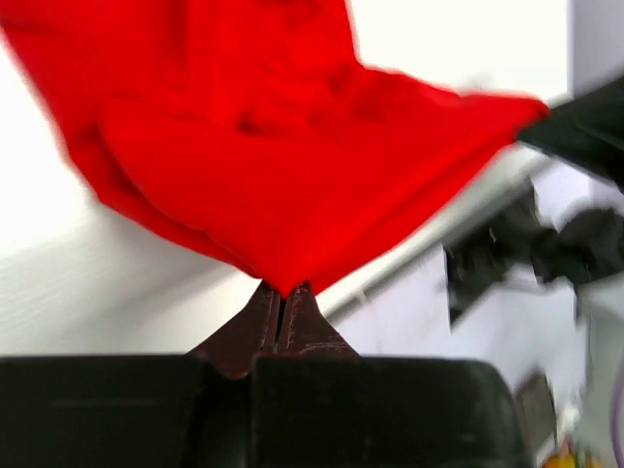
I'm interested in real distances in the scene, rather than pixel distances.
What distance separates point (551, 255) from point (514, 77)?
approximately 224 mm

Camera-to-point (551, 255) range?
approximately 449 mm

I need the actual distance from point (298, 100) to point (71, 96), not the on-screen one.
approximately 148 mm

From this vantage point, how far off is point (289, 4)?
approximately 296 mm

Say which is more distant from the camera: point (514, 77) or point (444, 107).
point (514, 77)

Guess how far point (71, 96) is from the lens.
approximately 226 mm

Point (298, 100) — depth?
approximately 301 mm

